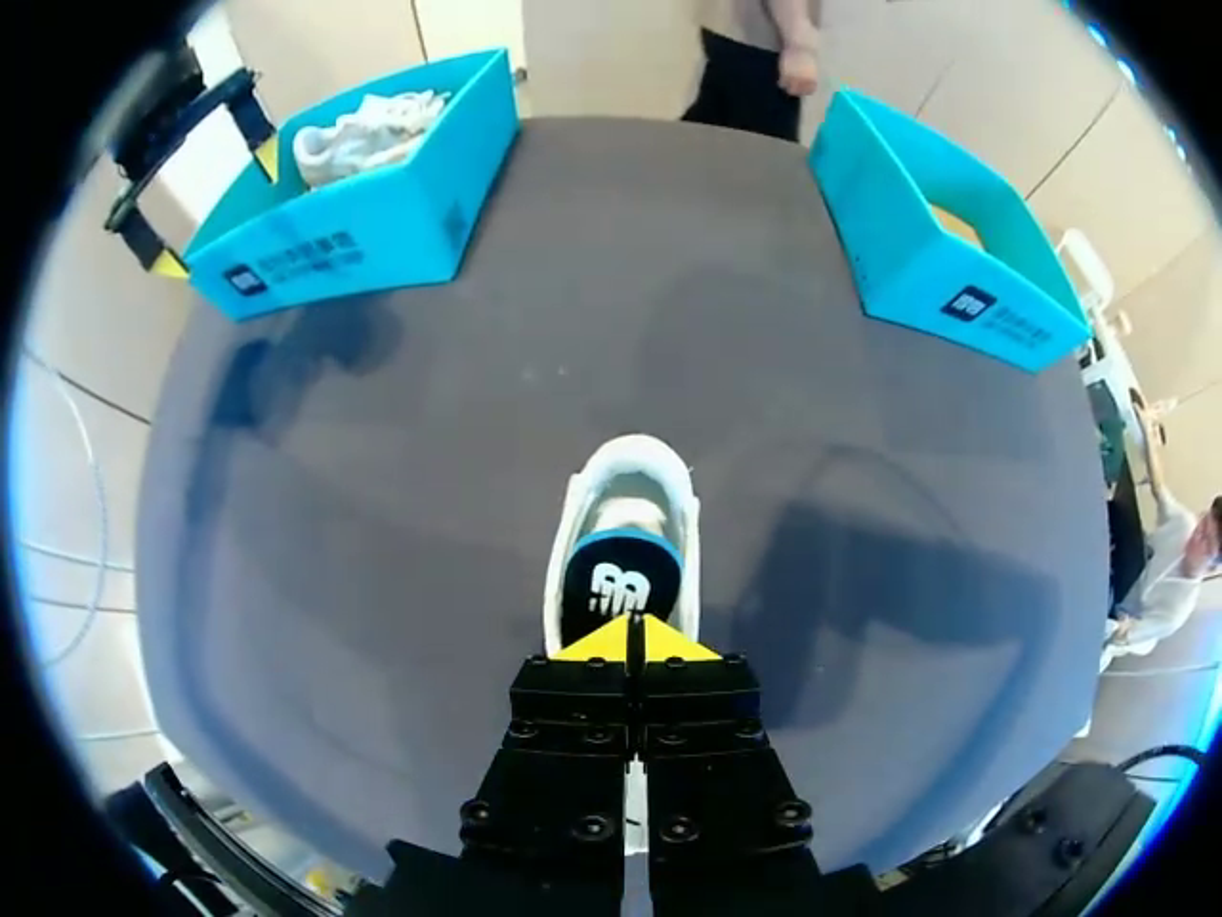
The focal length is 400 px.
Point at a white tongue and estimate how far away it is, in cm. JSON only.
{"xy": [642, 514], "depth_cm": 17.4}
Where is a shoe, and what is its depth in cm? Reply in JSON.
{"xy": [625, 549], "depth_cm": 16.1}
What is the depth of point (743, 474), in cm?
29.9
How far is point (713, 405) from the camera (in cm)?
31.0
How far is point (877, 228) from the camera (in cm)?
29.6
